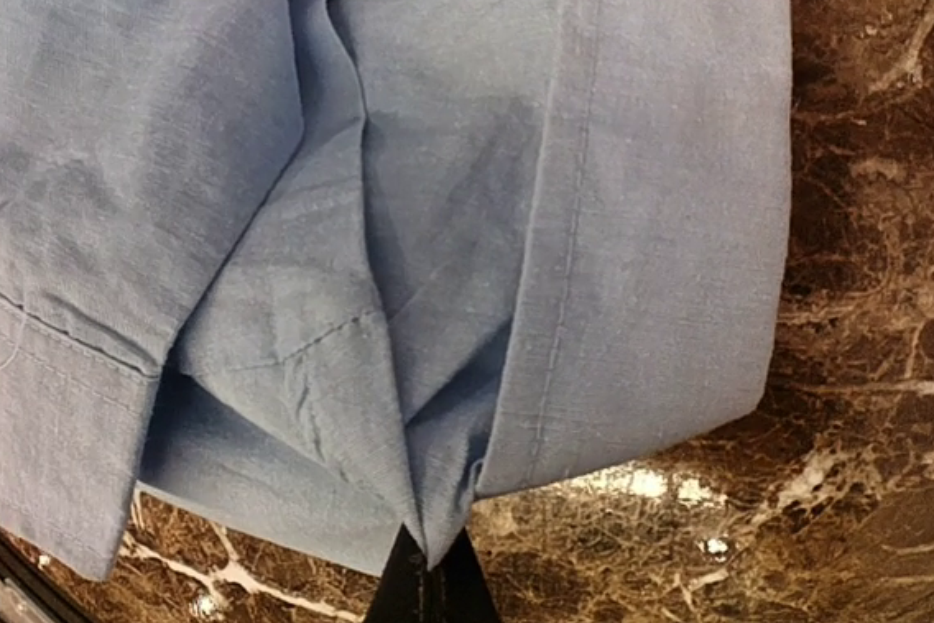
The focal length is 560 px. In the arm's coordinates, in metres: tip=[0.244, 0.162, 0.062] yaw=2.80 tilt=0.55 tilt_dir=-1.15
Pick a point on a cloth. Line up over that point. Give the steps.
Cloth: at (356, 181)
Spot straight below the gripper: (513, 434)
Gap right in the picture ~ -0.034 m
Gap up in the picture ~ 0.066 m
Picture right, in the arm's axes = (cos(yaw), sin(yaw)) = (cos(2.80), sin(2.80)) = (-0.942, 0.335)
Picture up, in the arm's axes = (-sin(yaw), cos(yaw)) = (-0.335, -0.942)
Move = gap right * picture right + gap up * picture up = -0.034 * (-0.942, 0.335) + 0.066 * (-0.335, -0.942) = (0.010, -0.074) m
New position = tip + move = (0.244, 0.162) + (0.010, -0.074) = (0.254, 0.088) m
Distance to move = sqrt(0.010**2 + (-0.074)**2) = 0.075 m
Already lined up (within 0.02 m)? 0.075 >= 0.02, so no
